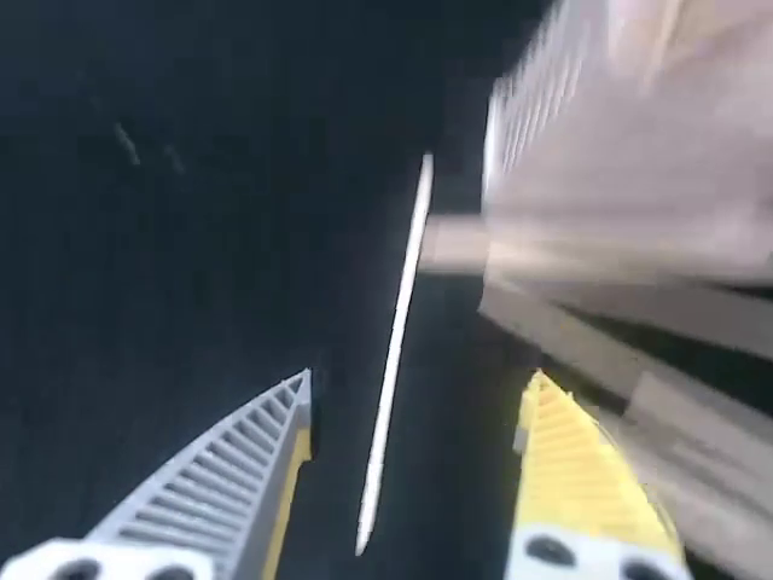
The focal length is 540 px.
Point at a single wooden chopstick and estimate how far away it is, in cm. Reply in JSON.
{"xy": [394, 351], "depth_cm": 30.8}
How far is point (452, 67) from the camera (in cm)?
35.2
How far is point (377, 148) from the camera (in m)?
0.341
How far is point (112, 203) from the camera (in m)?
0.336
